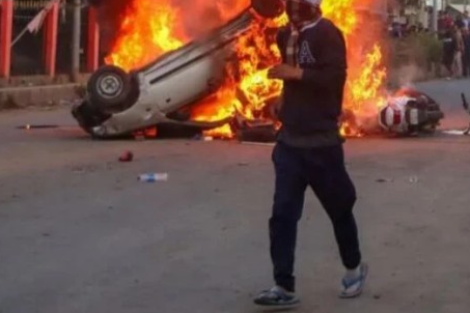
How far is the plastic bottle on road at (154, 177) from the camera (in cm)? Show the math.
Edges: (137, 177), (168, 177)
Actual size ≈ 30.8 cm
Apparent size = 168 − 137 = 31 px
Focal length ≈ 1180 px
Distance from the camera = focal length × actual size ÷ apparent size = 1180 × 30.8 ÷ 31 = 1172.4 cm
